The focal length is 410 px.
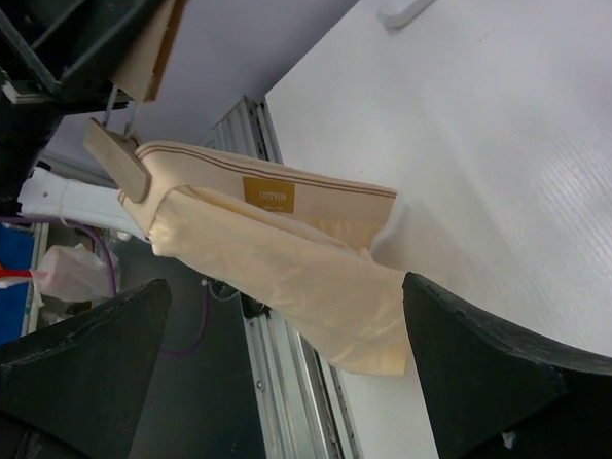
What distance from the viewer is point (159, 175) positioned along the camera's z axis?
0.687 feet

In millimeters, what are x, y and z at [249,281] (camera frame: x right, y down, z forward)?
(-32, 29, 228)

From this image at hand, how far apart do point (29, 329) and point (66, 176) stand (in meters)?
1.426

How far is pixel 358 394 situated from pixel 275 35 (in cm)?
53.4

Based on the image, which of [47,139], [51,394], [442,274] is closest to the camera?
[51,394]

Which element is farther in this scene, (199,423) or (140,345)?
(199,423)

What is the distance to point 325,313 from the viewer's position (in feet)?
0.770

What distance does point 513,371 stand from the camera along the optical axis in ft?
0.240

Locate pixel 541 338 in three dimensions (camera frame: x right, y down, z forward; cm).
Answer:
(5.1, 2.3, 8.7)

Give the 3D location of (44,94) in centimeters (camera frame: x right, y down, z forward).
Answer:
(-12.8, -6.6, 19.5)

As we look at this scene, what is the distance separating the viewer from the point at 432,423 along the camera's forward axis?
0.118m

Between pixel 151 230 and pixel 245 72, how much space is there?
20.96 inches

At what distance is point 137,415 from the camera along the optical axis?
118 mm

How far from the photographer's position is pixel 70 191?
0.494m

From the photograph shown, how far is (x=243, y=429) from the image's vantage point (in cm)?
49.9

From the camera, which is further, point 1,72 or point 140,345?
point 1,72

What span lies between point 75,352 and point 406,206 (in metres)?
0.380

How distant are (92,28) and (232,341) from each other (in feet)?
1.461

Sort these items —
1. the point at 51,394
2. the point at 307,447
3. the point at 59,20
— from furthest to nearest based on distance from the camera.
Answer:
the point at 307,447 > the point at 59,20 > the point at 51,394

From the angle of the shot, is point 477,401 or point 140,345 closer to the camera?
point 477,401

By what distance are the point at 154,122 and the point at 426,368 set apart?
712 mm

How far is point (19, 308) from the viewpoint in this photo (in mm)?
1822

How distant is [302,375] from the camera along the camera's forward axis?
0.461 meters
